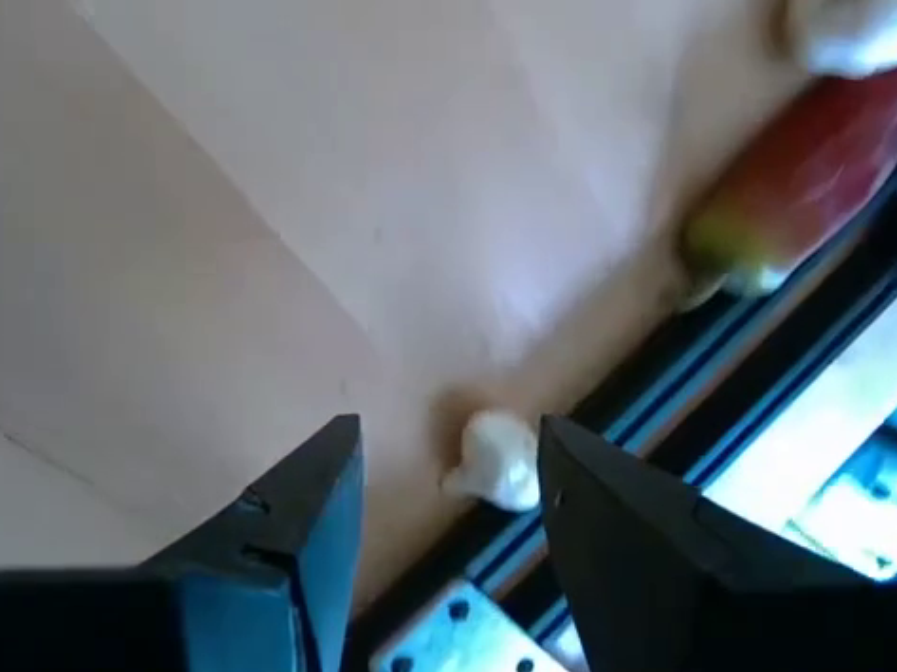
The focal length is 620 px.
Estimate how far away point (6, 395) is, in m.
0.17
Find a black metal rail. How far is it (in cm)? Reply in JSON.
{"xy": [683, 410], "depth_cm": 26.2}
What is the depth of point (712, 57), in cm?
22.6
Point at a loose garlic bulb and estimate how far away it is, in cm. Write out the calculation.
Pixel: (497, 462)
Opposite edges: (487, 503), (513, 414)
Size in the image = sqrt((513 - 487)^2 + (503 - 414)^2) = 93 px
Real size ≈ 3.5 cm
Depth = focal length * real size / size in the image = 620 * 3.5 / 93 = 23.3 cm
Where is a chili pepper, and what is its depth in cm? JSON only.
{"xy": [808, 162], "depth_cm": 23.0}
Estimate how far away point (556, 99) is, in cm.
20.8
